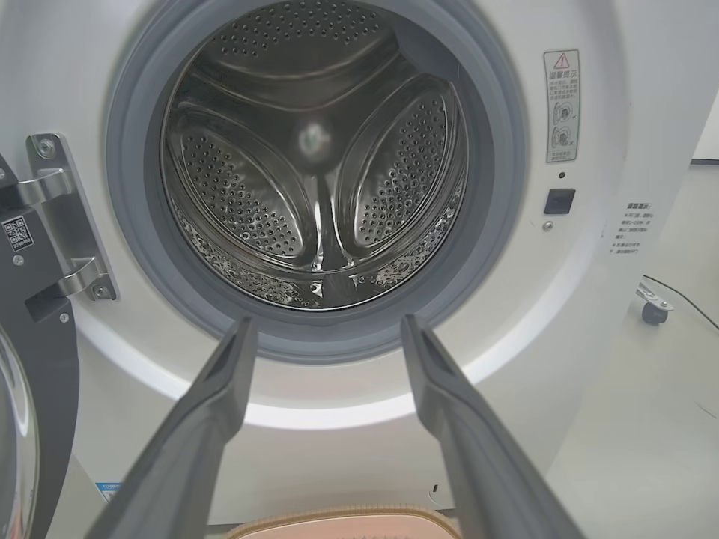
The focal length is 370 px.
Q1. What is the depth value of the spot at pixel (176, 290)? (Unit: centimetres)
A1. approx. 30.1 cm

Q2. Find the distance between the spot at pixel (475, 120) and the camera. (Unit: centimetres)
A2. approx. 28.7 cm

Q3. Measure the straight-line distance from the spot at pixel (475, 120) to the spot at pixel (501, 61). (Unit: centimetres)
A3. approx. 4.2 cm

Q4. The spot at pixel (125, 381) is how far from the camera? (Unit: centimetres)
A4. approx. 31.8 cm

